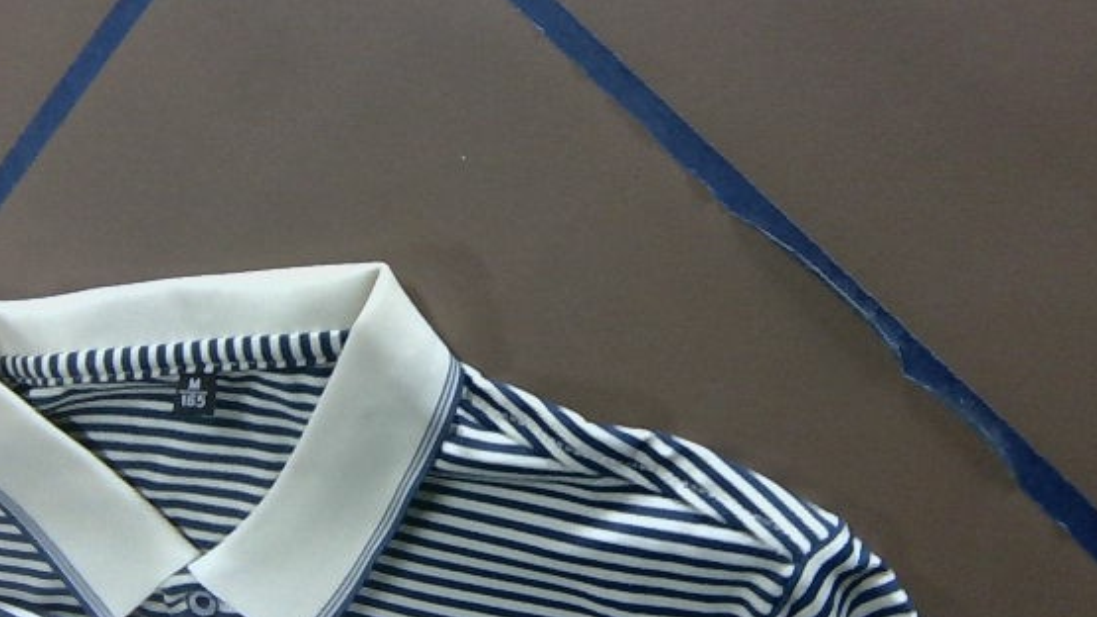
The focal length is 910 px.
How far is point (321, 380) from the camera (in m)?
0.28
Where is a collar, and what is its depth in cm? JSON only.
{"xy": [289, 568], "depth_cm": 27.1}
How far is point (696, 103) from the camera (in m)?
0.26
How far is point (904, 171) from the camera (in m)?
0.25
